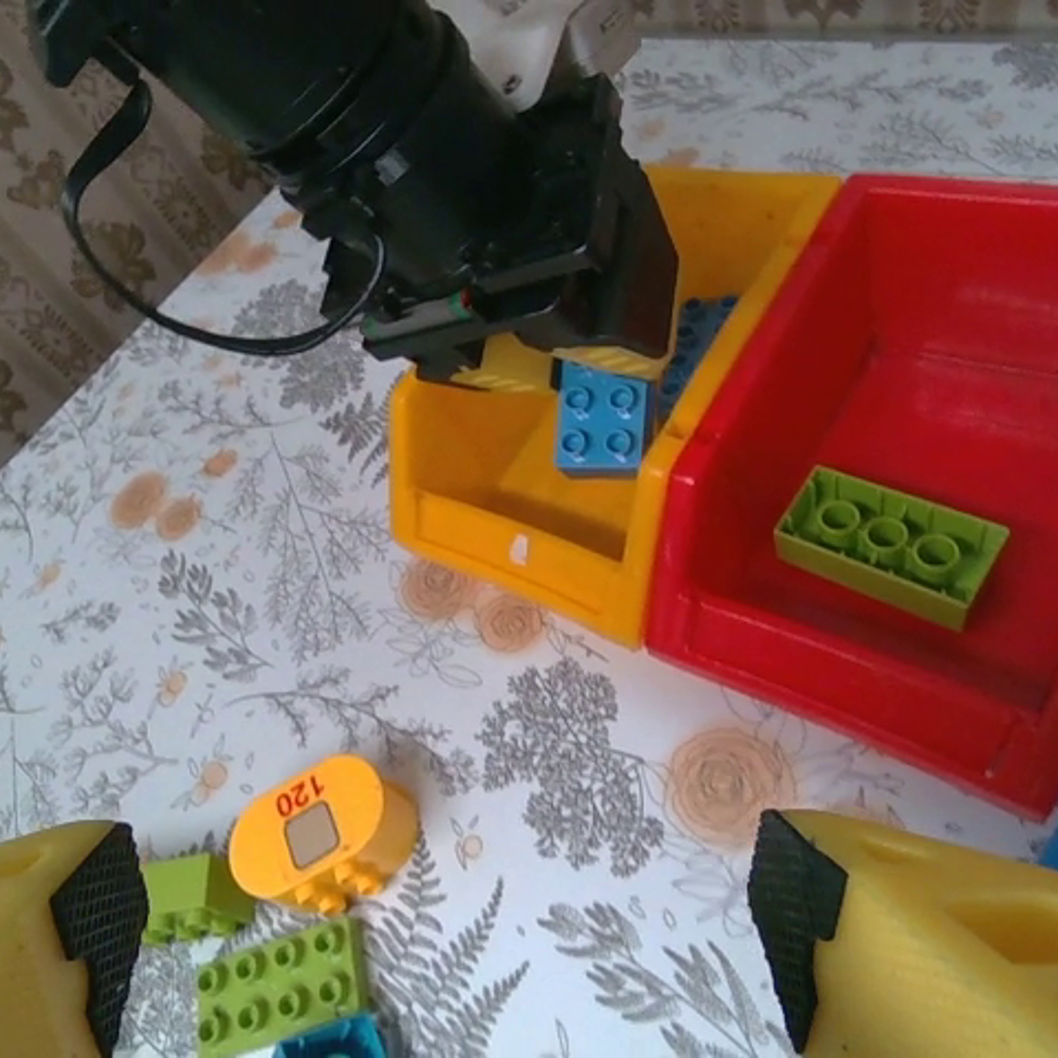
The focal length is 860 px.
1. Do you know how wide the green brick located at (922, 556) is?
Approximately 36 mm.
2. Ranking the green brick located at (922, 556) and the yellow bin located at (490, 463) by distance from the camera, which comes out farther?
The yellow bin.
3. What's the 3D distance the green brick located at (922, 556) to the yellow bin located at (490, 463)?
Approximately 173 mm.
